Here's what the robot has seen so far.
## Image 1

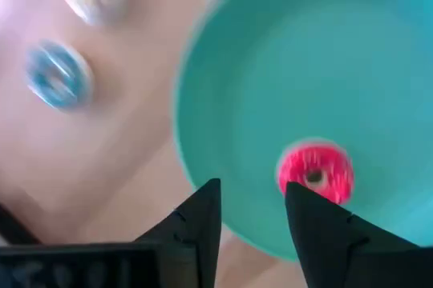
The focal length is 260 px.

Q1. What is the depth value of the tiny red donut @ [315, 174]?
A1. 7.2 inches

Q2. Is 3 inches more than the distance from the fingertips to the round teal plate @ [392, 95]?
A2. No

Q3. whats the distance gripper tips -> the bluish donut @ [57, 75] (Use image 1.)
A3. 8.1 inches

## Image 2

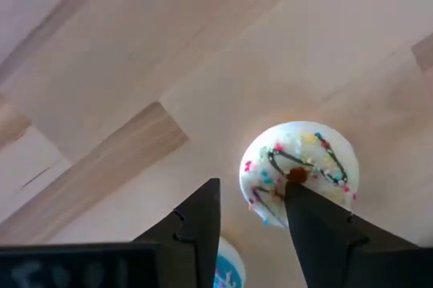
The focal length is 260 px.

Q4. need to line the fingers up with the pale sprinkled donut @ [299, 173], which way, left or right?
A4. Right

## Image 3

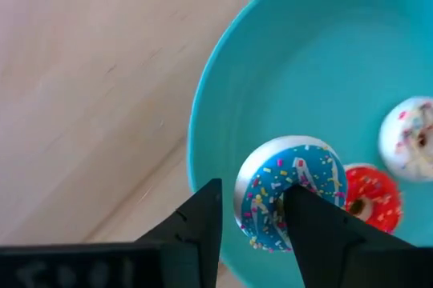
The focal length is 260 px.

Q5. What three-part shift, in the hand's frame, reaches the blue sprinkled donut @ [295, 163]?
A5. Right by 0.6 inches; up by 0.6 inches; back by 0.1 inches

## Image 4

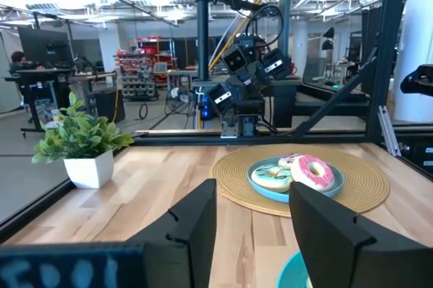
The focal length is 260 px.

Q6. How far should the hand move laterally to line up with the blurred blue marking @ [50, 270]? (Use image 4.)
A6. Left by 1.4 inches

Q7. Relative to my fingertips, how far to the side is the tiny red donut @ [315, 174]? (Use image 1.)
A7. Right by 1.9 inches

